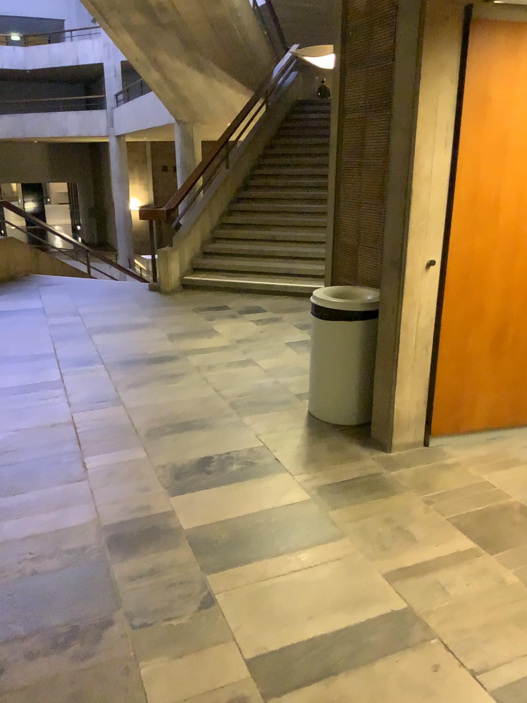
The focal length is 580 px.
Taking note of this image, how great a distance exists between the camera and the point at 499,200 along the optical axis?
9.02 feet

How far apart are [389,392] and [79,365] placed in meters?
2.39

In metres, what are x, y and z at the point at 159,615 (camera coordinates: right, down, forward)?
(-0.34, 0.90, 1.93)

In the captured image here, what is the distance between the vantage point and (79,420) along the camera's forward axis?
3393mm

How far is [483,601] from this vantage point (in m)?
2.00

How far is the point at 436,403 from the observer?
308 cm

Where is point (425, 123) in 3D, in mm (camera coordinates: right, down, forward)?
(735, -993, 2625)

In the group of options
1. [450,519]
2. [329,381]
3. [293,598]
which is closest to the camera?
[293,598]

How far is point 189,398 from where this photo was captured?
3.71 metres

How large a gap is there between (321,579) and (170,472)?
1.00 metres

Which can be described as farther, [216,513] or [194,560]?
[216,513]

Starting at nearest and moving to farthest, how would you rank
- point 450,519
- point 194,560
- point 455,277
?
point 194,560 → point 450,519 → point 455,277

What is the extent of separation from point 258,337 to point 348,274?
1347 mm

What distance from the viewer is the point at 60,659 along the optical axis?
1765 millimetres

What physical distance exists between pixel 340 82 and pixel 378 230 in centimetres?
93

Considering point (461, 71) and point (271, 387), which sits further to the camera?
point (271, 387)

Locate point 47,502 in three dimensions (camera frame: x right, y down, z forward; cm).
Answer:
(-95, 70, 258)

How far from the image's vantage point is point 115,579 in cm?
210

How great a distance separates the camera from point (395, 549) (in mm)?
2279

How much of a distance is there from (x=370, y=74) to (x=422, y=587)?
278cm

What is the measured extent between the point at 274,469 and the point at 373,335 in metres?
0.90

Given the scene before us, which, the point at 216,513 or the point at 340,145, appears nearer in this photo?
the point at 216,513

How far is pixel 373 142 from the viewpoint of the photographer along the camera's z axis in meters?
3.48
